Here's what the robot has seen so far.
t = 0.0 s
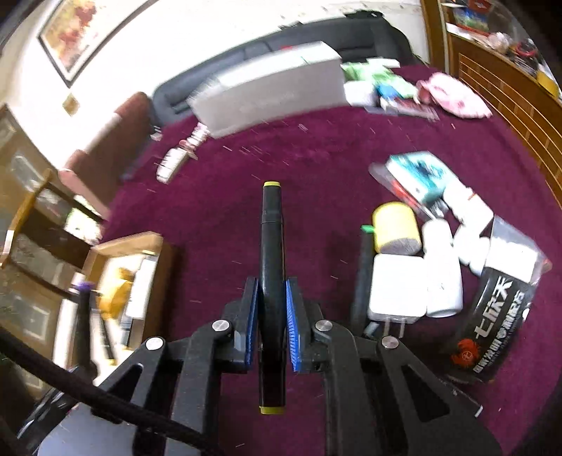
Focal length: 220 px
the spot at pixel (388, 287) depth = 13.9 cm
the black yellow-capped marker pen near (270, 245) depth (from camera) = 11.8 cm
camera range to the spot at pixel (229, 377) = 16.2 cm
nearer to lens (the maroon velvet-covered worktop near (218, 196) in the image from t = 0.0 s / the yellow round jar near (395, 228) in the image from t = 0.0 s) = the yellow round jar
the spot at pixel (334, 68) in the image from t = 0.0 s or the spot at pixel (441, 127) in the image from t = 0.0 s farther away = the spot at pixel (334, 68) in the image from t = 0.0 s
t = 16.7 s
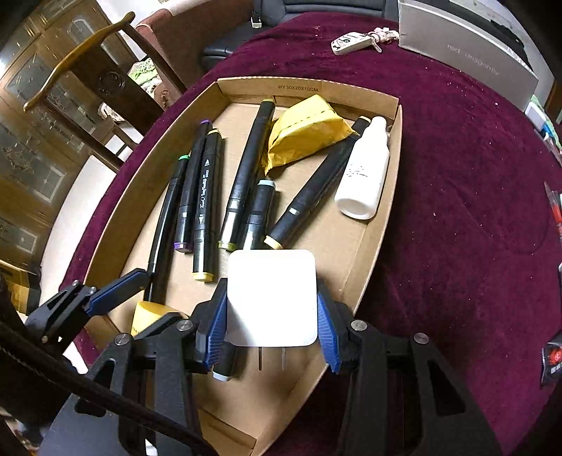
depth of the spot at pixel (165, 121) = 24.4 cm
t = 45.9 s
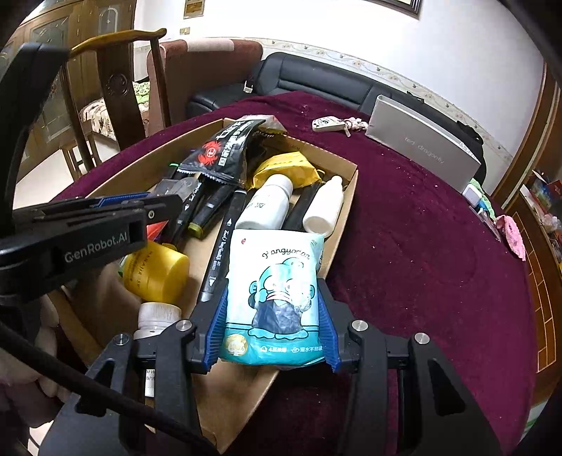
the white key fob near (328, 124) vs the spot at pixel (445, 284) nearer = the spot at pixel (445, 284)
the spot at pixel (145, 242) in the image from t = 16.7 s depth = 18.3 cm
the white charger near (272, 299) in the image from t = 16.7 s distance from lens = 10.3 cm
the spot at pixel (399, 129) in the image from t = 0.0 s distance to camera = 25.2 cm
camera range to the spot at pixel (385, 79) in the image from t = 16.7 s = 19.5 cm
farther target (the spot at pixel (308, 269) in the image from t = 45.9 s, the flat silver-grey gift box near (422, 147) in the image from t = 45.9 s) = the flat silver-grey gift box near (422, 147) in the image from t = 45.9 s
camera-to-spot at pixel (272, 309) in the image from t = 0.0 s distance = 10.1 cm
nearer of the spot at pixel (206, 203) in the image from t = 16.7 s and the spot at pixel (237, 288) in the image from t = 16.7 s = the spot at pixel (237, 288) in the image from t = 16.7 s
